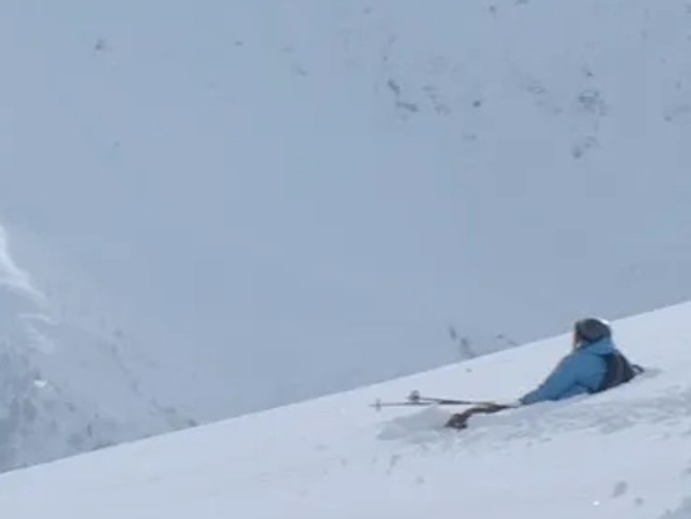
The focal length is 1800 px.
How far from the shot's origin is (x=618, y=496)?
7611mm

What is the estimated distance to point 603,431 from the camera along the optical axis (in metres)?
9.47

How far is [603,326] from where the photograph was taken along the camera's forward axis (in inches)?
454

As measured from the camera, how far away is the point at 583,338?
37.6 ft

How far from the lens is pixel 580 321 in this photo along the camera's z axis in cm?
1171

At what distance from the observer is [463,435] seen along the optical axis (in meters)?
10.5

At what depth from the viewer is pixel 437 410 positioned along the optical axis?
38.6ft

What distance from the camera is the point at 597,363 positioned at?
11183 mm

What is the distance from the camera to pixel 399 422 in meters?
11.4
